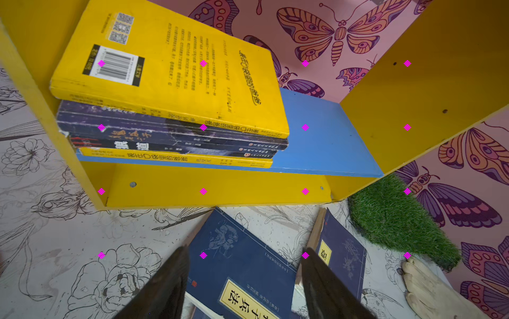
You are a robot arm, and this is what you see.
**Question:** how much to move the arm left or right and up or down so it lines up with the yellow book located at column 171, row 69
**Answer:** left: 7.3 centimeters, then up: 8.0 centimeters

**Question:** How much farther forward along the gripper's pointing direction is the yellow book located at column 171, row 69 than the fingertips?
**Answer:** 12.7 centimeters

